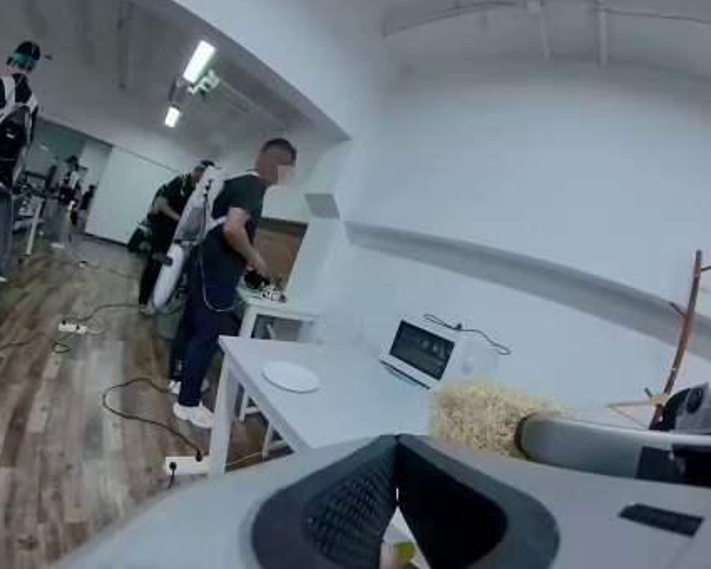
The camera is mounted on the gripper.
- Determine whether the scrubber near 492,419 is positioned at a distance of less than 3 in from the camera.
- nope
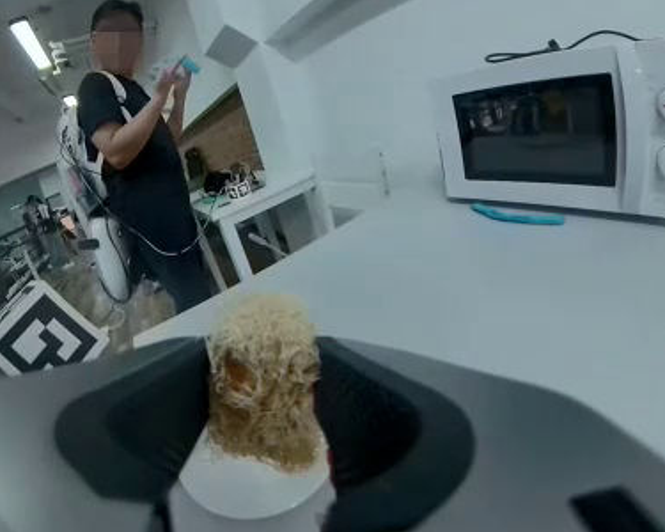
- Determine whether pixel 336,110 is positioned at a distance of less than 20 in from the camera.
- nope
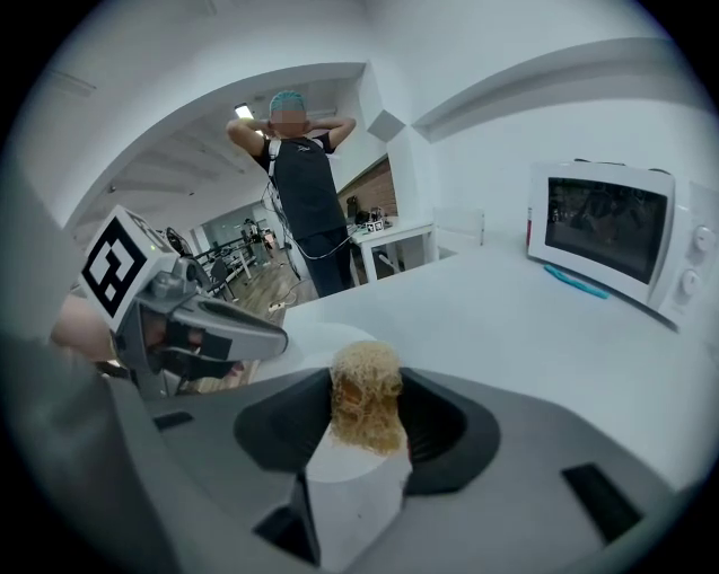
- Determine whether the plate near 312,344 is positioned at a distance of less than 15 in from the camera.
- yep
